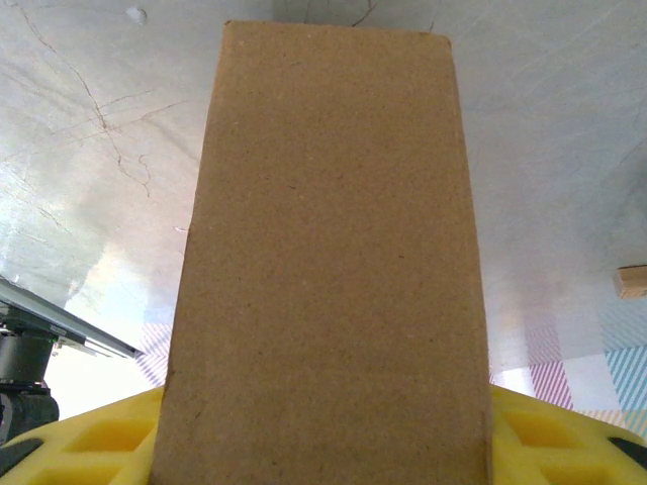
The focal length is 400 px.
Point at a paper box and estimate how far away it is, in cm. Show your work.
Pixel: (324, 253)
Edge pixels: (185, 253), (478, 253)
Apparent span = 478 - 185 = 293 px
True span ≈ 5.1 cm
Distance = focal length · true span / apparent span = 400 · 5.1 / 293 = 7.0 cm
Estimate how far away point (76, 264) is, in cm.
28.6
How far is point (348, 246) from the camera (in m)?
0.07
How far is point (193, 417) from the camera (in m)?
0.06
